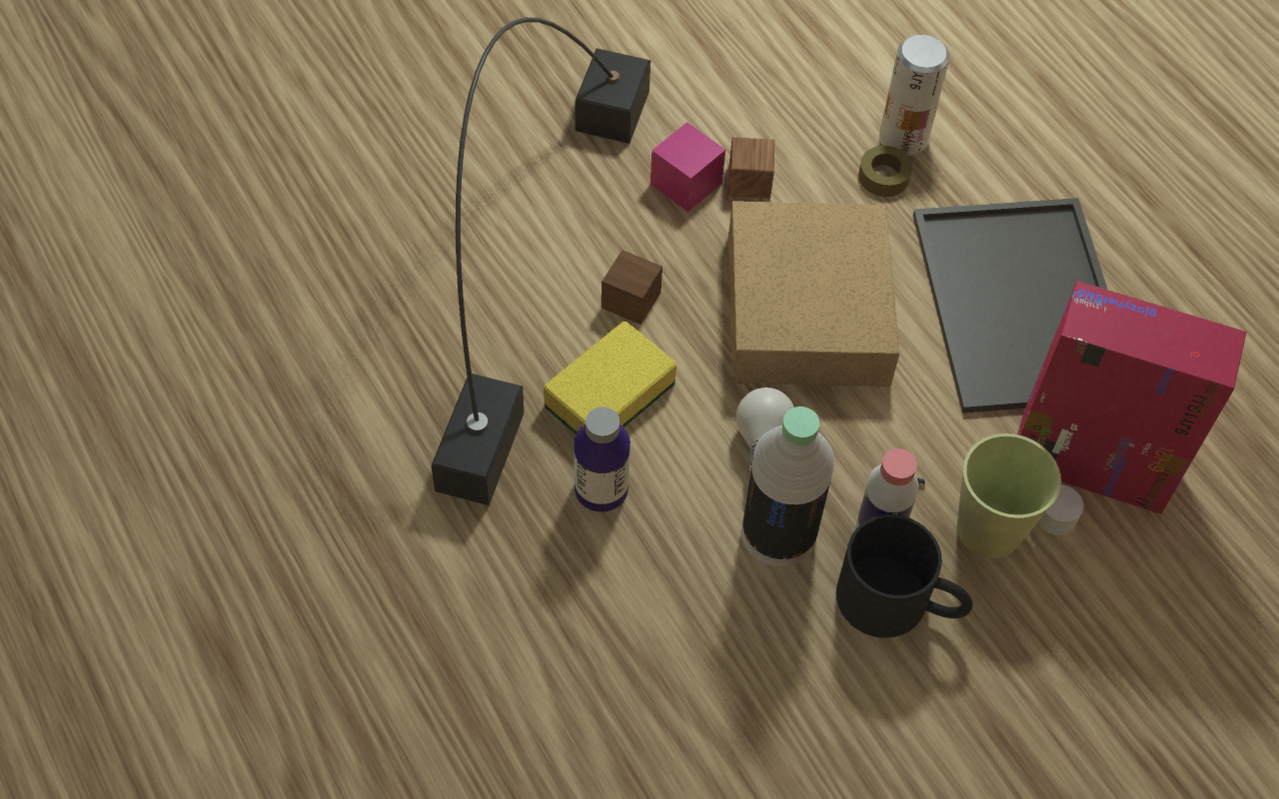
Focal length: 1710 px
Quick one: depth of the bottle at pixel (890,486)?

1.49m

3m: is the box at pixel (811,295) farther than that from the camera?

No

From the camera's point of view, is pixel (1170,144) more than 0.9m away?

Yes

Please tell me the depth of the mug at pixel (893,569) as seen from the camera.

1.55m

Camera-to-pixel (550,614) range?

1.52m

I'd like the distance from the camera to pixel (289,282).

1.71m

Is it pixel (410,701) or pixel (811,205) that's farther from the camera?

Pixel (811,205)

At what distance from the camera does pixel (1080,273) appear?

1.74m

